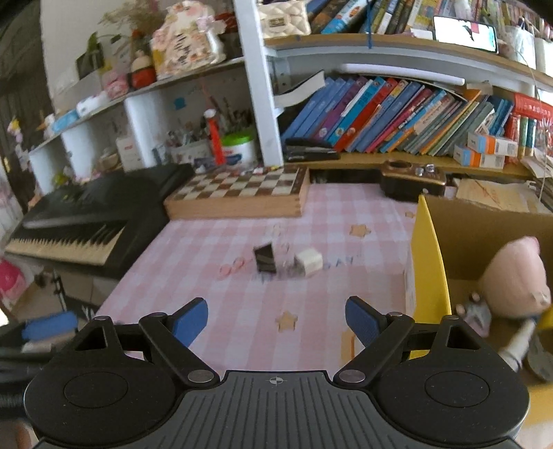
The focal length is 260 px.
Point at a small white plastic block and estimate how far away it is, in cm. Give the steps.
Location: (310, 259)
Opposite edges: (299, 266), (321, 255)
Size in the image = sqrt((321 - 299)**2 + (266 - 255)**2) = 25 px
Real size ~ 3.3 cm
Depth = focal length * real size / size in the image = 260 * 3.3 / 25 = 34.3 cm
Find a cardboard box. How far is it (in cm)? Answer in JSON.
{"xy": [453, 242], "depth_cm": 25.3}
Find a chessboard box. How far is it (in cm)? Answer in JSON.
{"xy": [271, 206], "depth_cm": 45.5}
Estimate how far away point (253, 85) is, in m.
0.459
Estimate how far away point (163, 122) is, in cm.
75.3
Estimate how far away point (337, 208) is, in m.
0.468
